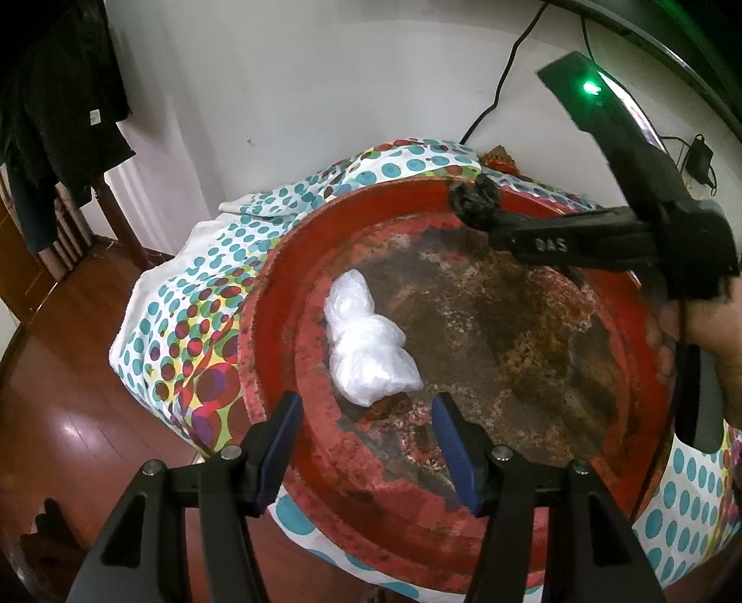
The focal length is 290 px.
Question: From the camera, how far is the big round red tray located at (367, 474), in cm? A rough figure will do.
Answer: 14 centimetres

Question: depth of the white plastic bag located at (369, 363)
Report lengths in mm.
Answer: 131 millimetres

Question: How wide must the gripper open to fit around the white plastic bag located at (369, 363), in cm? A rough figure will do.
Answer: 4 centimetres

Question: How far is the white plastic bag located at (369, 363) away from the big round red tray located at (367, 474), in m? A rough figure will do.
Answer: 0.06 metres

